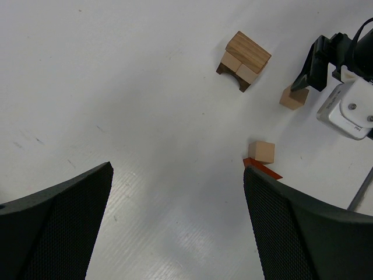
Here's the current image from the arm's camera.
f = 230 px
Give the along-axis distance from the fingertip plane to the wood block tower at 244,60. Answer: I'd say 21.3 cm.
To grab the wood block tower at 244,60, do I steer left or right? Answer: Pretty sure it's right.
